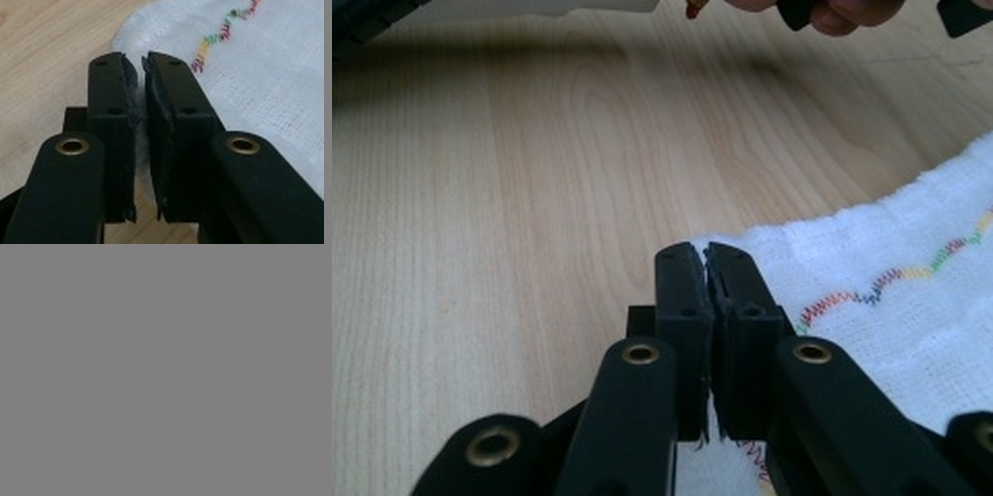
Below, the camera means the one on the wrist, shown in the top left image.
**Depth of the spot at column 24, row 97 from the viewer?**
14.4cm

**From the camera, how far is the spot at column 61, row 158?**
7.2cm

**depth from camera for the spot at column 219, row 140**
8.1cm

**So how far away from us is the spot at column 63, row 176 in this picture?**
6.7cm

